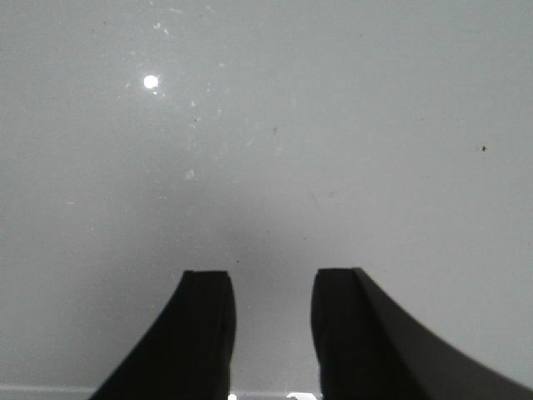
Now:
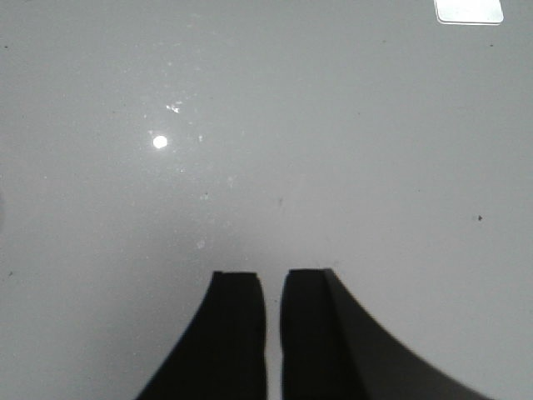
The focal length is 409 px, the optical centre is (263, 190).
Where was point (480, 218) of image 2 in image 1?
[484, 149]
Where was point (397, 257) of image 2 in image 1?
[395, 190]
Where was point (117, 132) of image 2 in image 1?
[97, 53]
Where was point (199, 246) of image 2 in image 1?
[188, 176]
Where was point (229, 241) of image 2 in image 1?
[219, 171]
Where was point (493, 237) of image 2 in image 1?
[497, 170]
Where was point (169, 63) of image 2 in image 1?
out of view
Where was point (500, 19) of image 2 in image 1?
out of view
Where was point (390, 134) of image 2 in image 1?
[394, 60]
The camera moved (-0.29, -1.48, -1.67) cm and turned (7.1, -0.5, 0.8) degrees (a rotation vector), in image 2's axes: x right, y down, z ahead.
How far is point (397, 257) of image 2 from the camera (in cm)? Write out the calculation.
In image 1: (395, 190)
Lens distortion: small
Without the rotation = (395, 190) rotated by (-7.1, 0.5, -0.8) degrees = (400, 239)
Shift in y = 239 - 257 = -18 px
Pixels from centre = 239 - 190 = 49 px
Depth = (focal length * move down - pixels from centre * move ahead) / shift = (409 * (-1.48) - 49 * (-1.67)) / (-18) = (-605.32 - (-81.83)) / (-18) = -523.49 / (-18) = 29.1 cm
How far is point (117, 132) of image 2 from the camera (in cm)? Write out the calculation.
In image 1: (97, 53)
Lens distortion: small
Without the rotation = (97, 53) rotated by (-7.1, 0.5, -0.8) degrees = (105, 110)
Shift in y = 110 - 132 = -22 px
Pixels from centre = 110 - 190 = -80 px
Depth = (focal length * move down - pixels from centre * move ahead) / shift = (409 * (-1.48) - (-80) * (-1.67)) / (-22) = (-605.32 - 133.6) / (-22) = -738.92 / (-22) = 33.6 cm
